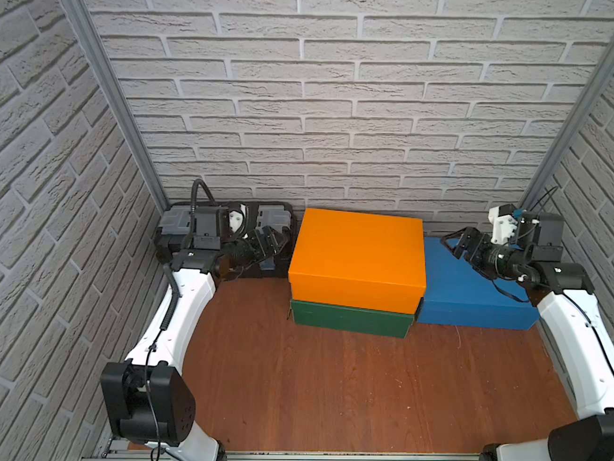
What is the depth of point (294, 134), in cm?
95.8
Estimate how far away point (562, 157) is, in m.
0.97
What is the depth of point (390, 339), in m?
0.98
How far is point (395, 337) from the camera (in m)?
0.97
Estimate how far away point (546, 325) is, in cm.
52.8
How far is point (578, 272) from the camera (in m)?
0.53
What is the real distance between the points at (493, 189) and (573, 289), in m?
0.68
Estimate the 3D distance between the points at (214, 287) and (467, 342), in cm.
73.8
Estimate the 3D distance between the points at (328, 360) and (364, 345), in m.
0.12
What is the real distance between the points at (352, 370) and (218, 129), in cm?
76.3
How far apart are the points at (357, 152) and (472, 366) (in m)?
0.69
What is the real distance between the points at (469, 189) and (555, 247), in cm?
60.2
